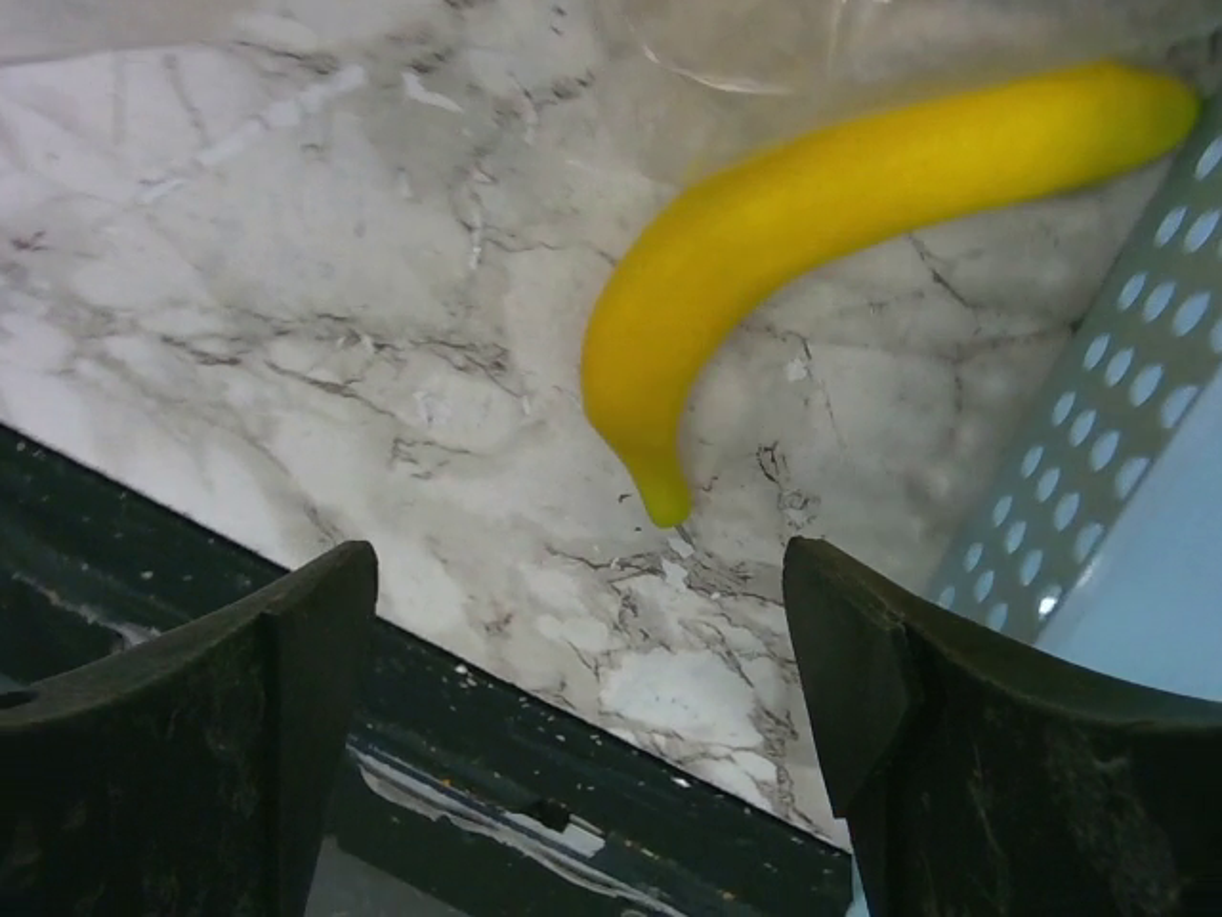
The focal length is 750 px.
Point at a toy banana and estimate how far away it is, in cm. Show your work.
Pixel: (841, 190)
Opposite edges: (594, 424), (1059, 71)
Apparent size = √((1059 − 594)² + (424 − 71)²) = 584 px
Actual size ≈ 13.4 cm
Depth = focal length × actual size / apparent size = 750 × 13.4 / 584 = 17.2 cm
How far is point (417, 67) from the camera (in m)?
0.21
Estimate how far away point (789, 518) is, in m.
0.23
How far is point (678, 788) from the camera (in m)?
0.28
